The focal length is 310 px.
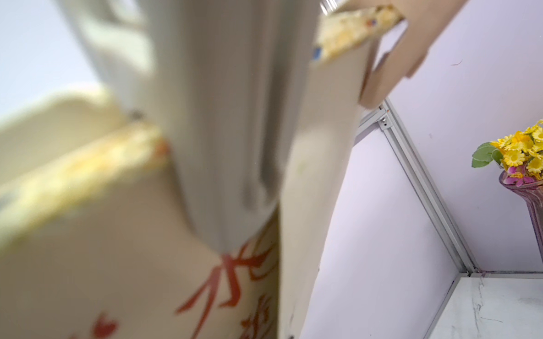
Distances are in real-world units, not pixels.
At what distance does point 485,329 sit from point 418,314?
11.5 cm

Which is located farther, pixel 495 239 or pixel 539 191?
pixel 495 239

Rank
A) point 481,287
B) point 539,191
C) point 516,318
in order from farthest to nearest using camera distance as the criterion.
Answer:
point 481,287, point 516,318, point 539,191

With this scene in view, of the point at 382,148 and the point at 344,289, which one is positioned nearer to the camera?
the point at 344,289

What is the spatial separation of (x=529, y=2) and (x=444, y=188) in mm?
329

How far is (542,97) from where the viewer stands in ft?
1.499

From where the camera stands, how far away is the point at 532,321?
1.482ft

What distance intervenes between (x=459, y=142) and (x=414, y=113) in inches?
3.91

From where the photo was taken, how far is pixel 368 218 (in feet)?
1.876

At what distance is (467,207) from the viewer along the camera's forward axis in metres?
0.612

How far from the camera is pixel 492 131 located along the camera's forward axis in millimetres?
523

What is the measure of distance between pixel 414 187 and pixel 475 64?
251 mm

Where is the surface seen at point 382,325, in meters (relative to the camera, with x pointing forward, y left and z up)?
(0.530, -0.200, -0.263)

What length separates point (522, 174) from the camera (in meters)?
0.403

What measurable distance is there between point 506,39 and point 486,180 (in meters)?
0.235

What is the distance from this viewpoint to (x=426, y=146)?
619 millimetres

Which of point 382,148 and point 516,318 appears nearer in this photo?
point 516,318

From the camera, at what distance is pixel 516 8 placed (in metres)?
0.438

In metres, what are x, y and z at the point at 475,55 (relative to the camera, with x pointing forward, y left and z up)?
(0.498, -0.336, 0.174)

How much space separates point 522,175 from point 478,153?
0.071 metres

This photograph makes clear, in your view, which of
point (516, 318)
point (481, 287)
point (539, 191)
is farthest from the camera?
point (481, 287)

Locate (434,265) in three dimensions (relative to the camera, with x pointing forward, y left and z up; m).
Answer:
(0.631, -0.350, -0.194)

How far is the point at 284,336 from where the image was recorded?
0.080m
